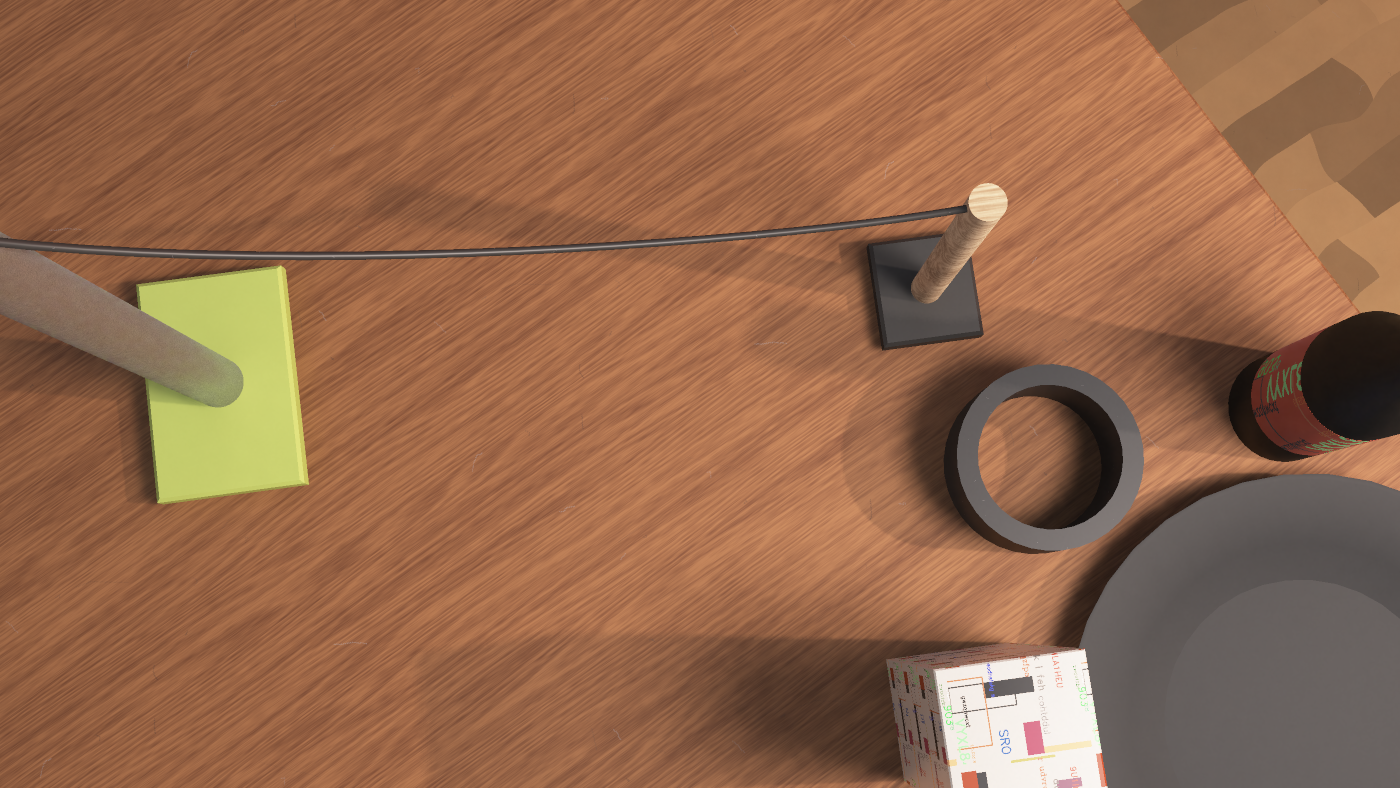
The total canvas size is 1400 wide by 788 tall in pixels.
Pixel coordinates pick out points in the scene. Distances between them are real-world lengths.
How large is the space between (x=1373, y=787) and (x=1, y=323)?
78.8 centimetres

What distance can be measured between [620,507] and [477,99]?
0.24m

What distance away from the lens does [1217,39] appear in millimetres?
1953

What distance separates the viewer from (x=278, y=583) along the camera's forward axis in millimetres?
947

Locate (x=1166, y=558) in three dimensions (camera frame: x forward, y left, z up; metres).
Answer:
(0.931, -0.250, -0.088)

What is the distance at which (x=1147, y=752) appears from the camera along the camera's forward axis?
3.048 feet

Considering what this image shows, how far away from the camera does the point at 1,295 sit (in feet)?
2.06

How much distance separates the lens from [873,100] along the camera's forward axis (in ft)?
3.23

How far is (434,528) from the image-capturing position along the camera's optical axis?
0.95 m

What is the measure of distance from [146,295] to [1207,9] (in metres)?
1.38

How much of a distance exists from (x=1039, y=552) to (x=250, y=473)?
0.43 meters

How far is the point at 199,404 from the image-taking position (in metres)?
0.94

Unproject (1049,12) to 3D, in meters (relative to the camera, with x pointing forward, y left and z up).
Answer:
(0.991, -0.199, 0.217)

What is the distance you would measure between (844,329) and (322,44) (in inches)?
13.24

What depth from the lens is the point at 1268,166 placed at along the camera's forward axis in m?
1.94

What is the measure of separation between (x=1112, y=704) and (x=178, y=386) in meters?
0.51

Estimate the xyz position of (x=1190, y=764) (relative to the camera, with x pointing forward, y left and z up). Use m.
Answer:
(0.932, -0.263, -0.198)

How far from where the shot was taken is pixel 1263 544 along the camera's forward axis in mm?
940
